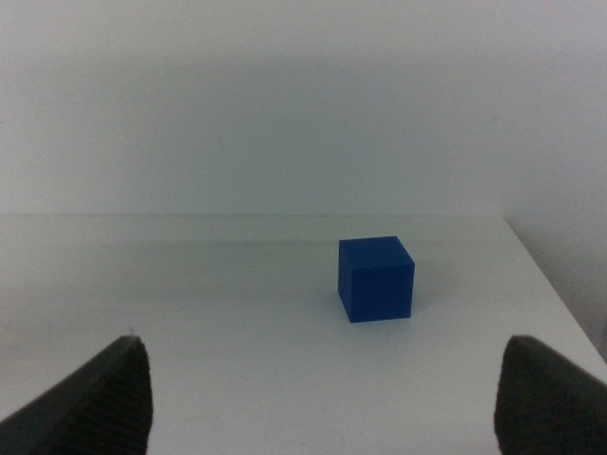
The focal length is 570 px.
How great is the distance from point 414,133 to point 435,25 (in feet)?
0.354

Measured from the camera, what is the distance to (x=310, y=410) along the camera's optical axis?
1.221 feet

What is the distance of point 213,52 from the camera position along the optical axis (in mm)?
575

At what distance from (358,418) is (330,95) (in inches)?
13.57

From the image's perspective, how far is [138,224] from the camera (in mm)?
637

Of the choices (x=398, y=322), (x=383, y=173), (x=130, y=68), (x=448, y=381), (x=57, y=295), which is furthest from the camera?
(x=383, y=173)

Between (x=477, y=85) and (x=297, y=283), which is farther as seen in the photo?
(x=477, y=85)

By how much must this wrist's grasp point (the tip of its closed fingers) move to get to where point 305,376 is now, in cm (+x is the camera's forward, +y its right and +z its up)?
(28.5, -0.2, -7.3)

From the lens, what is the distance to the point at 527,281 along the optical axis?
52.6cm

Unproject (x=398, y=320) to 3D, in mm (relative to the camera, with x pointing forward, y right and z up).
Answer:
(466, 77, -75)

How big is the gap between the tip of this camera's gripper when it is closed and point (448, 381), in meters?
0.305

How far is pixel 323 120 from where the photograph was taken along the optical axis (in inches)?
23.80

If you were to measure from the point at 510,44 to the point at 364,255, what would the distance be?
280 millimetres

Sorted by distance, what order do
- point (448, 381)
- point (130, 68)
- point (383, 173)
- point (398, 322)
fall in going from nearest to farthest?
point (448, 381) → point (398, 322) → point (130, 68) → point (383, 173)

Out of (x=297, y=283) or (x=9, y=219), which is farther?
(x=9, y=219)

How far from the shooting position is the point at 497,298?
497 mm

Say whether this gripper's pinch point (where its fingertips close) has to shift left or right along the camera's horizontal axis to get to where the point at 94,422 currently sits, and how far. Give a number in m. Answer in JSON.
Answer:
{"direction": "left", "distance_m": 0.037}

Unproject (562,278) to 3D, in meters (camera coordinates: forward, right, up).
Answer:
(0.681, 0.302, -0.060)

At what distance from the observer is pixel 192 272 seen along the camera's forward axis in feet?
1.770

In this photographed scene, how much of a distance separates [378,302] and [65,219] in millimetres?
389

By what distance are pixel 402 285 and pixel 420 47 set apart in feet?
0.848

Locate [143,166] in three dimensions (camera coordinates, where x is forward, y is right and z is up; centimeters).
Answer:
(62.7, -17.7, 6.8)

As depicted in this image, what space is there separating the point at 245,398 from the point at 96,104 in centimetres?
37.2

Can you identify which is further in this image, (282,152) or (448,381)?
(282,152)

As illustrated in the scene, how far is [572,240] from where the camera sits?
0.661 m

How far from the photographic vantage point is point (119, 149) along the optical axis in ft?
2.032

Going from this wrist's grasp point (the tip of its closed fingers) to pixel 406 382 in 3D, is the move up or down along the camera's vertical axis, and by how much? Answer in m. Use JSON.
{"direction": "down", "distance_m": 0.074}
